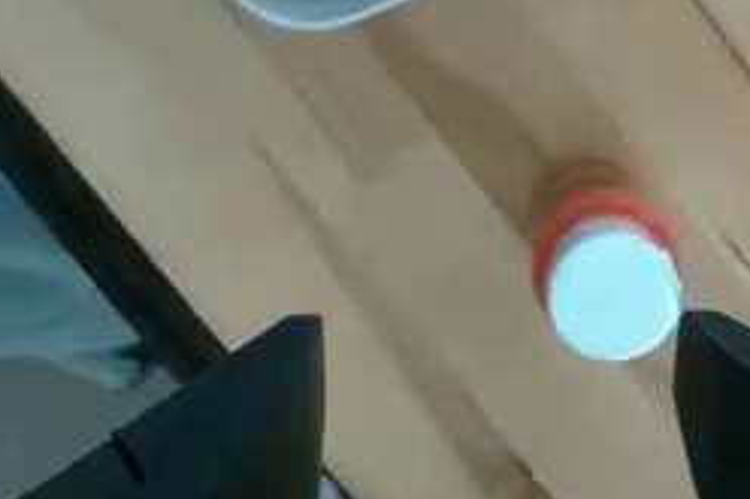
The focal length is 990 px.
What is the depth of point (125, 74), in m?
0.305
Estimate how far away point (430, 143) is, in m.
0.298
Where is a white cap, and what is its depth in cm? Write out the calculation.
Position in the image: (612, 291)
Edges: (563, 244), (661, 342)
Size in pixels = √((661 - 563)² + (342 - 244)²) = 139 px
Real size ≈ 2.8 cm
Depth = focal length × real size / size in pixels = 990 × 2.8 / 139 = 19.9 cm
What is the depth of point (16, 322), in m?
0.551
